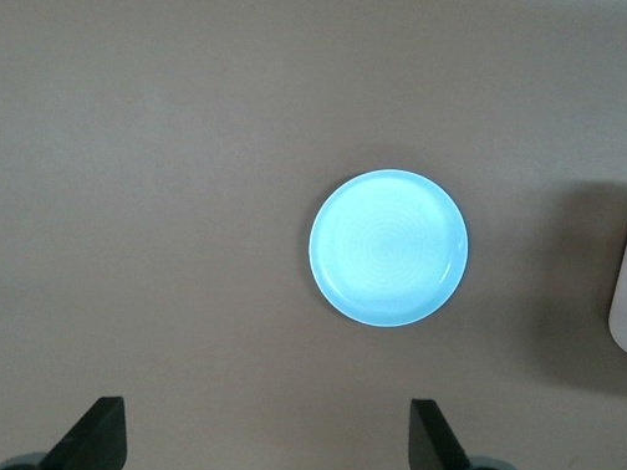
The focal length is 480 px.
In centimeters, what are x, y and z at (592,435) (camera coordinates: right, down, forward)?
(35.2, 25.4, 61.1)

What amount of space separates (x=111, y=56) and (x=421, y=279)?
17.74 inches

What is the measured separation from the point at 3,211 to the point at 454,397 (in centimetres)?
60.2

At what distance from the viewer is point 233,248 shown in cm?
58.1

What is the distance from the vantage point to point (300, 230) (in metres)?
0.580

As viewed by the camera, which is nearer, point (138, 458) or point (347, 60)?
point (347, 60)

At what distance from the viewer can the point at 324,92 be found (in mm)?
566

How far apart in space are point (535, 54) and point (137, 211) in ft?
1.649

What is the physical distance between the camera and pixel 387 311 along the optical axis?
0.585 m

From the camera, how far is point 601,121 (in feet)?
1.885

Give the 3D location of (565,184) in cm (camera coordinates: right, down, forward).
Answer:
(29.9, -6.0, 58.1)

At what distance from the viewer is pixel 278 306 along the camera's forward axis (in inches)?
23.18

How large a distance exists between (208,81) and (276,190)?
0.493 ft

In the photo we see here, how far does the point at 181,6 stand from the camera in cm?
55.4

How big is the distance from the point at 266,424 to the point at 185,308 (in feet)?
0.588

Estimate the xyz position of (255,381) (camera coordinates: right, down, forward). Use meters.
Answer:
(-0.073, 0.183, 0.597)

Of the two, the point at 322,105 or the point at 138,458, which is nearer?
the point at 322,105

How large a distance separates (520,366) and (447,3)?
0.443 metres

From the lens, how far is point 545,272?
590 millimetres

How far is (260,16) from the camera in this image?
0.556 m
